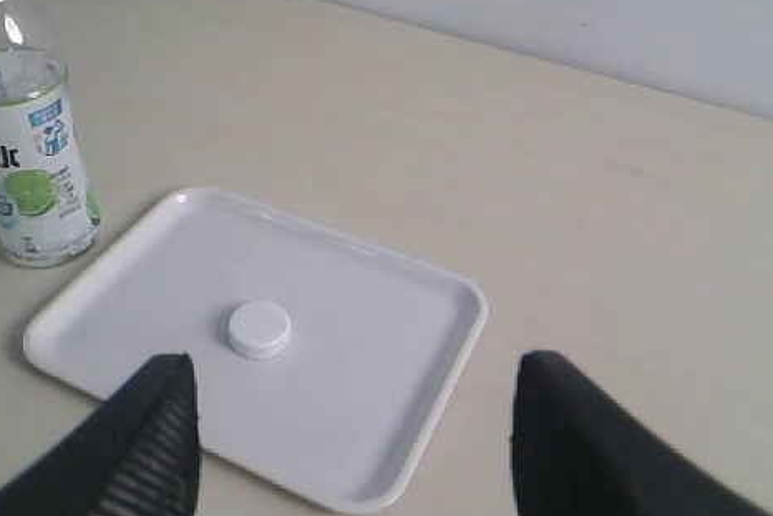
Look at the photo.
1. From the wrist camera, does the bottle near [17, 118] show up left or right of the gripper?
left
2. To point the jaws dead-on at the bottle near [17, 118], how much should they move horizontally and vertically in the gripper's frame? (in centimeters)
19.5 cm left and 5.9 cm down
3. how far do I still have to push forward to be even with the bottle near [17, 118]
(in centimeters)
37.3 cm
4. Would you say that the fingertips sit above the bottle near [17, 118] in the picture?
no
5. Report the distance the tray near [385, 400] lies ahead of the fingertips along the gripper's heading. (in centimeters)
32.7 cm
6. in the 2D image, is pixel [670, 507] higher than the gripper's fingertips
no
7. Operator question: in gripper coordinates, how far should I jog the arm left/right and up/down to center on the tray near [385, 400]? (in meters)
0.024 m right and 0.228 m down
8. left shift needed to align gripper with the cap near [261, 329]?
yes
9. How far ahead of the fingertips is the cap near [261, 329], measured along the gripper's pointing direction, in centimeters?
36.2 cm
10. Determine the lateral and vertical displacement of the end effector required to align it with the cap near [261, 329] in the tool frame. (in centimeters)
5.5 cm left and 19.7 cm down
